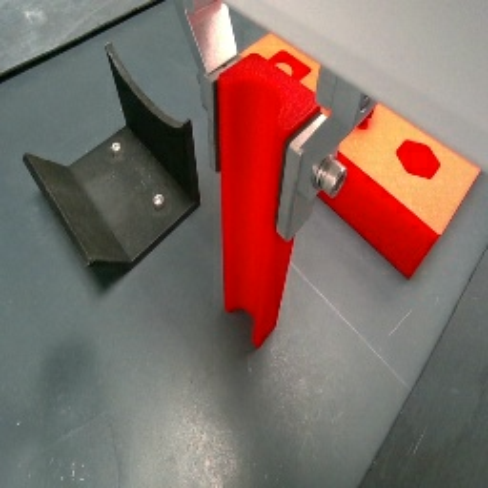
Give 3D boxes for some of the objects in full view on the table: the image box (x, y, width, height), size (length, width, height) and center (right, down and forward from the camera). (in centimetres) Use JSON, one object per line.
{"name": "black plastic bracket", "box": [25, 44, 175, 221], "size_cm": [11.7, 10.4, 6.2], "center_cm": [-11.8, -4.9, 26.3]}

